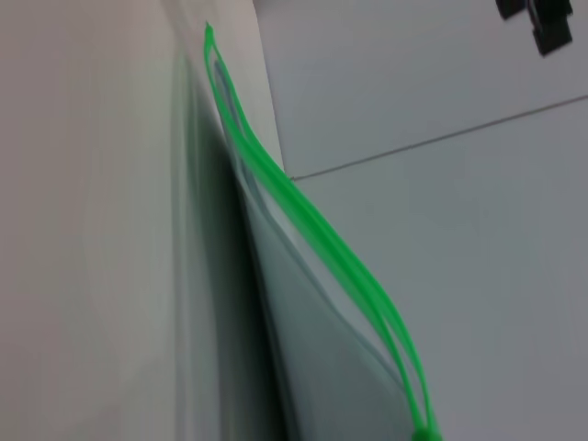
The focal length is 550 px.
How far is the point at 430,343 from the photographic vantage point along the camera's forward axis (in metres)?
0.482

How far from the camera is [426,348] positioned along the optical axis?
1.580 feet

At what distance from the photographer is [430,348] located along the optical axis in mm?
481

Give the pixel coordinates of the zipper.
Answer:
(312, 225)

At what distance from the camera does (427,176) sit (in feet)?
1.801

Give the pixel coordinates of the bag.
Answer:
[312,340]
